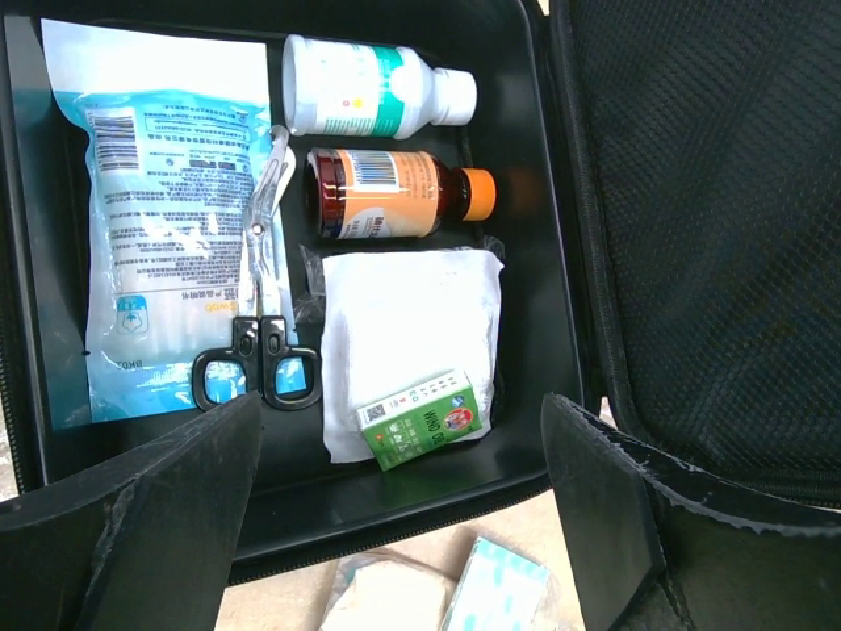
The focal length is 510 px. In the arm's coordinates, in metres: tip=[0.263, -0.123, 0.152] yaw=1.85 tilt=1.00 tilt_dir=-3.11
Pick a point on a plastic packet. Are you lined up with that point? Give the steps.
Plastic packet: at (384, 592)
Where the gripper would land, going straight down: (321, 392)
Gap right in the picture ≈ 0.038 m
Gap up in the picture ≈ -0.107 m
Picture right, in the arm's axes = (cos(yaw), sin(yaw)) = (cos(1.85), sin(1.85)) = (-0.276, 0.961)
Picture up, in the arm's axes = (-sin(yaw), cos(yaw)) = (-0.961, -0.276)
Move = gap right × picture right + gap up × picture up = 0.038 × (-0.276, 0.961) + (-0.107) × (-0.961, -0.276) = (0.092, 0.066) m
Target = tip + move = (0.263, -0.123) + (0.092, 0.066) = (0.355, -0.057) m
Length of the move = √(0.092² + 0.066²) = 0.113 m
Lined up (within 0.02 m)? 0.113 ≥ 0.02, so no
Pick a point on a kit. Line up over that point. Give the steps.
Kit: at (591, 128)
Where the gripper would land, going straight down: (321, 392)
Gap right in the picture ≈ 0.109 m
Gap up in the picture ≈ 0.127 m
Picture right, in the arm's axes = (cos(yaw), sin(yaw)) = (cos(1.85), sin(1.85)) = (-0.276, 0.961)
Picture up, in the arm's axes = (-sin(yaw), cos(yaw)) = (-0.961, -0.276)
Move = gap right × picture right + gap up × picture up = 0.109 × (-0.276, 0.961) + 0.127 × (-0.961, -0.276) = (-0.152, 0.070) m
Target = tip + move = (0.263, -0.123) + (-0.152, 0.070) = (0.111, -0.053) m
Length of the move = √((-0.152)² + 0.070²) = 0.167 m
Lined up before the move (within 0.02 m)? 0.167 ≥ 0.02, so no
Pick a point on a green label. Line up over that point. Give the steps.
Green label: at (389, 115)
Where the gripper would land, going straight down: (321, 392)
Gap right in the picture ≈ 0.024 m
Gap up in the picture ≈ 0.142 m
Picture right, in the arm's axes = (cos(yaw), sin(yaw)) = (cos(1.85), sin(1.85)) = (-0.276, 0.961)
Picture up, in the arm's axes = (-sin(yaw), cos(yaw)) = (-0.961, -0.276)
Move = gap right × picture right + gap up × picture up = 0.024 × (-0.276, 0.961) + 0.142 × (-0.961, -0.276) = (-0.143, -0.016) m
Target = tip + move = (0.263, -0.123) + (-0.143, -0.016) = (0.120, -0.139) m
Length of the move = √((-0.143)² + (-0.016)²) = 0.144 m
Lined up before the move (within 0.02 m)? 0.144 ≥ 0.02, so no
